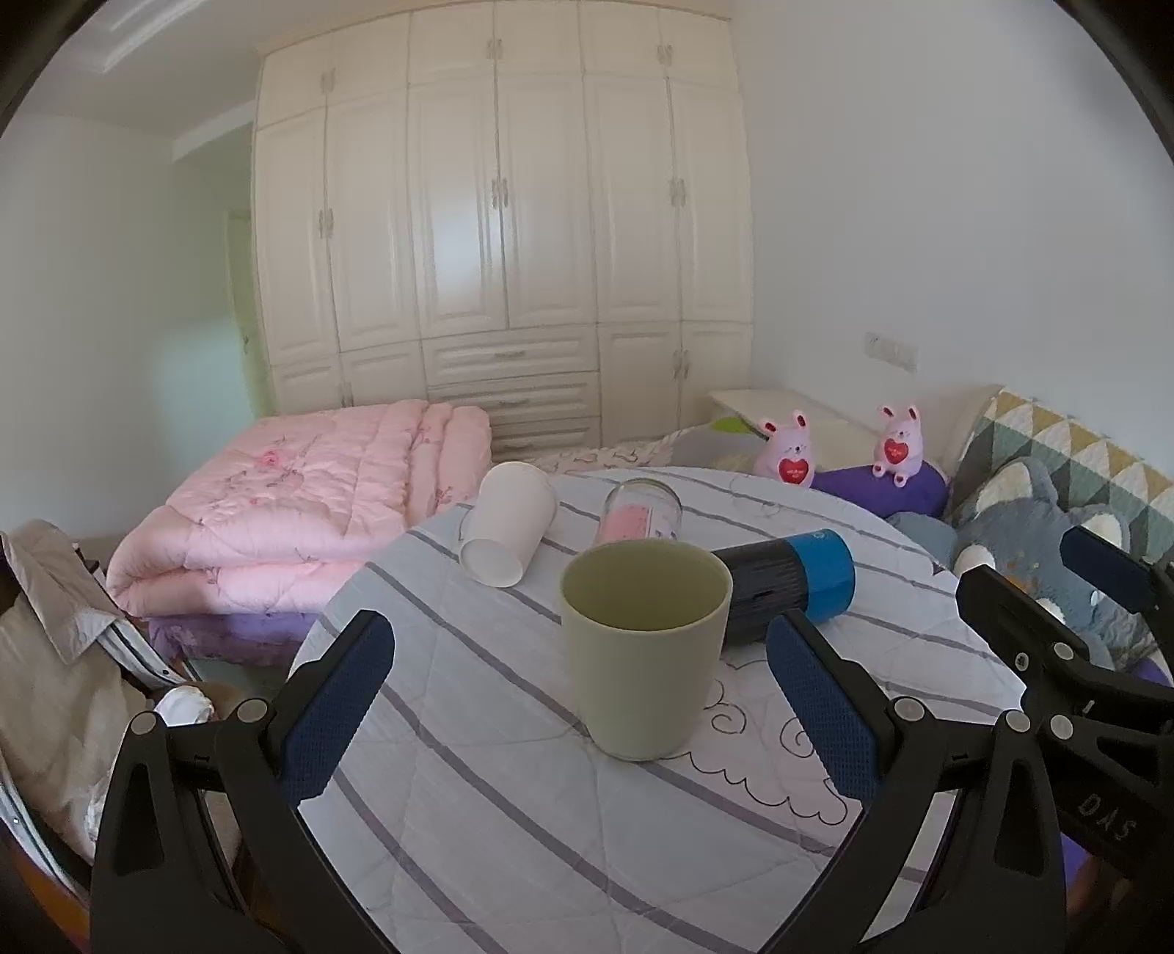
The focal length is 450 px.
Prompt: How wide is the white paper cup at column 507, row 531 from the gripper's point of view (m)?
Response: 0.061 m

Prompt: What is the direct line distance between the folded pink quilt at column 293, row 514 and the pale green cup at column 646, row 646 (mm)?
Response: 860 mm

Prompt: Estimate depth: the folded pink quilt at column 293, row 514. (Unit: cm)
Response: 78.1 cm

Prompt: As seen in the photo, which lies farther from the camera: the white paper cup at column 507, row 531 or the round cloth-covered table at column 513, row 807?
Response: The white paper cup

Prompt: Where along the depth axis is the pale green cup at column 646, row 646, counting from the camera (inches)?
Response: 6.5 in

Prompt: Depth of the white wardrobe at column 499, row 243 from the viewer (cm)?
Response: 174.6 cm

